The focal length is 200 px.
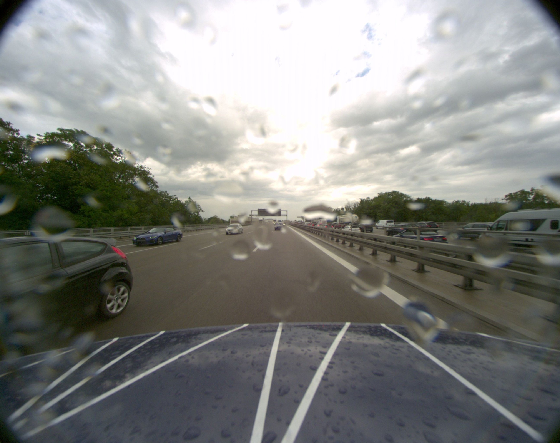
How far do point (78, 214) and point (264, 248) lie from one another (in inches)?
1213

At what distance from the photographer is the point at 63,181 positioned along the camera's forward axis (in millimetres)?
29363

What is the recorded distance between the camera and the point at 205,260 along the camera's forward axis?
900 centimetres

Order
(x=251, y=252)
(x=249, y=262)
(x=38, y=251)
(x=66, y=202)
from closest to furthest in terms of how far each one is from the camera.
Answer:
1. (x=38, y=251)
2. (x=249, y=262)
3. (x=251, y=252)
4. (x=66, y=202)

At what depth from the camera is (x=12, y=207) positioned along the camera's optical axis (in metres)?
23.8

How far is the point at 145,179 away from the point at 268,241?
31287 millimetres

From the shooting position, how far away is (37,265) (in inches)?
103

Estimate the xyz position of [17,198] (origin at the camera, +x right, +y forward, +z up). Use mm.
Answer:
(-28780, 22029, 2540)

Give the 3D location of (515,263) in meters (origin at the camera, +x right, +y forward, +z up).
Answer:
(11.46, 9.50, -2.04)

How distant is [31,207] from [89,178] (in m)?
6.57

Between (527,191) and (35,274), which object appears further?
(527,191)

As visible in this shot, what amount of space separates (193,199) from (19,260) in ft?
164

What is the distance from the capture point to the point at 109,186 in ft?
96.3

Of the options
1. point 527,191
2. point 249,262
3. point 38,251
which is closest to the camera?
point 38,251

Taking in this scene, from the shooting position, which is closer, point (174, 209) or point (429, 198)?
point (174, 209)

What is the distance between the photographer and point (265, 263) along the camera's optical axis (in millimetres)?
7961

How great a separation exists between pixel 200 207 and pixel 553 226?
52.1 meters

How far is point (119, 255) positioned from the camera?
378 centimetres

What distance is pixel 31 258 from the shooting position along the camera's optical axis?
2.49 metres

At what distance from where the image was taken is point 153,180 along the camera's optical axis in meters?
37.1

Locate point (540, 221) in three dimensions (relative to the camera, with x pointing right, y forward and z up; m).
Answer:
(13.51, 10.12, -0.01)

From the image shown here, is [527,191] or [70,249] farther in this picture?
[527,191]

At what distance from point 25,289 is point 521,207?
65.4m
